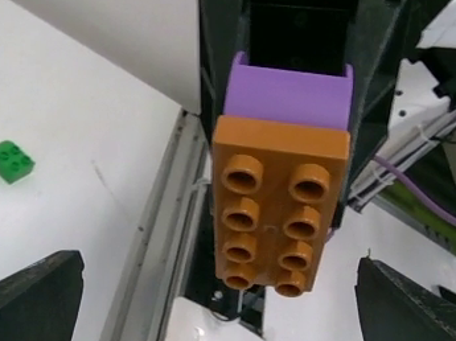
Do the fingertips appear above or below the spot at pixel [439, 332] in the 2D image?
Above.
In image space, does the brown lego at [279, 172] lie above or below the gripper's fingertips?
Above.
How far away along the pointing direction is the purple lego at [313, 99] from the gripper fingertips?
1.0 in.
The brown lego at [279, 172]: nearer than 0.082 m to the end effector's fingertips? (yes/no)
Yes.
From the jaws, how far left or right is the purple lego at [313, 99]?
Right 1.0 in.
